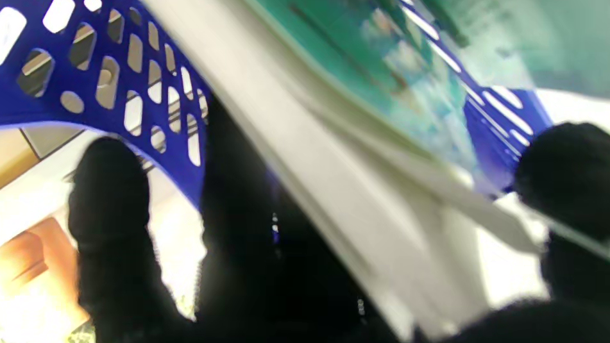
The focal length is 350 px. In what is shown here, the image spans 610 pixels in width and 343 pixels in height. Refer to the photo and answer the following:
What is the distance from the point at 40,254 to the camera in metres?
0.346

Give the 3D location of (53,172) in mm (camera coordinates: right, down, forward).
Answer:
(-272, 1, 345)

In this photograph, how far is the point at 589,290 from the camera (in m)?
0.059

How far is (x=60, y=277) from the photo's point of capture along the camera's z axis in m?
0.349

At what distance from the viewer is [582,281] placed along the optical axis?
0.061 meters

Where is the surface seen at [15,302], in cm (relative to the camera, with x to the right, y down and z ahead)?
(-31.1, 14.2, 34.1)

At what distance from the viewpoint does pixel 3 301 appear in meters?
0.338

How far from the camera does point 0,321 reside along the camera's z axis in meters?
0.337

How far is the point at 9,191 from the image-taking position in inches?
13.19

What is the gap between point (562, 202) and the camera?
0.067 meters

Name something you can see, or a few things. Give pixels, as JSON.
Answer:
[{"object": "green book", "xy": [369, 35]}]
